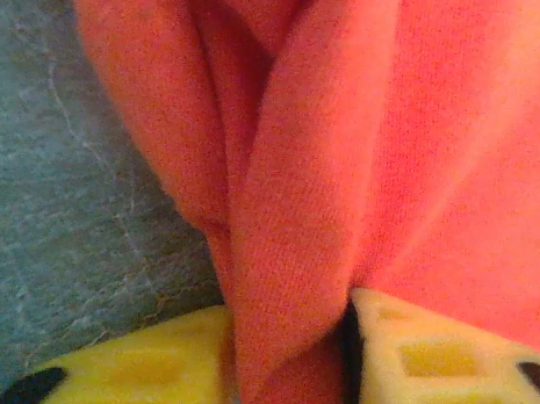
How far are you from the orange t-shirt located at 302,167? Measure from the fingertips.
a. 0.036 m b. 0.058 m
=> a.
